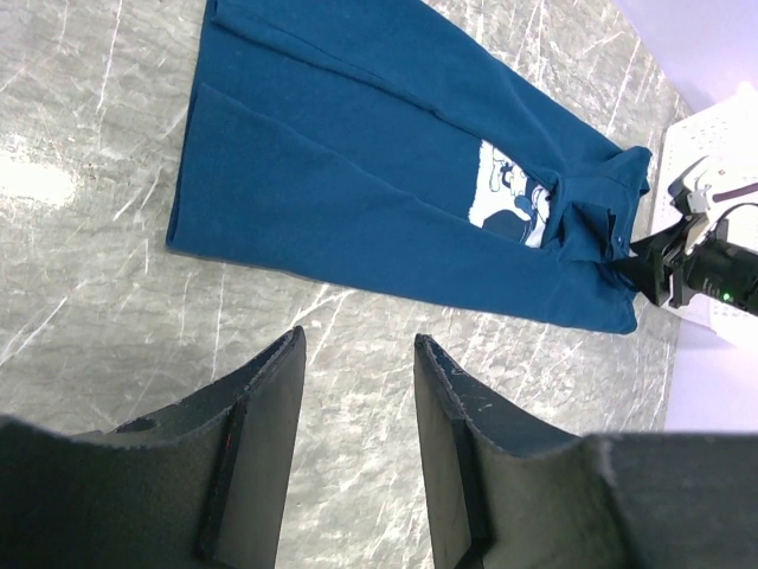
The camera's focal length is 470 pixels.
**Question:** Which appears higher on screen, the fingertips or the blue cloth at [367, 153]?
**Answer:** The blue cloth at [367, 153].

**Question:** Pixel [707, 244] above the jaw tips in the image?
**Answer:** Yes.

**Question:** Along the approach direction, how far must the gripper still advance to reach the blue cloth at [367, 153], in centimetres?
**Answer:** About 23.1 centimetres.

